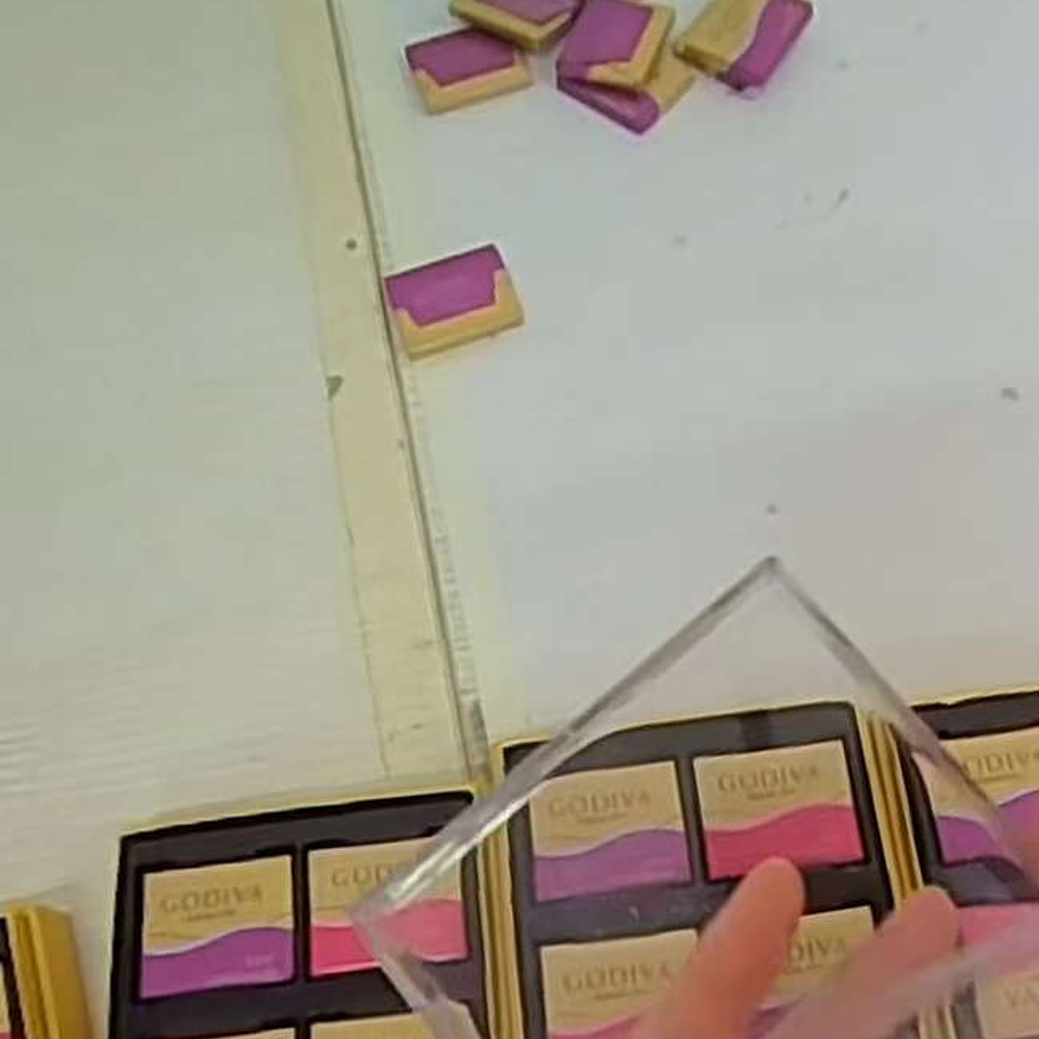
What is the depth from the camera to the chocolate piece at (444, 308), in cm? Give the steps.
Opposite edges: (391, 321), (513, 282)
Real size parallel to the image plane ≈ 4.1 cm
Size in the image = √((513 - 391)² + (321 - 282)²) = 128 px
Focal length ≈ 1270 px
Distance = focal length · real size / size in the image = 1270 · 4.1 / 128 = 40.7 cm
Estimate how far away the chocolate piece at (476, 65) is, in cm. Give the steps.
Opposite edges: (415, 89), (527, 54)
Real size parallel to the image plane ≈ 4.2 cm
Size in the image = √((527 - 415)² + (89 - 54)²) = 117 px
Distance = focal length · real size / size in the image = 1270 · 4.2 / 117 = 45.6 cm
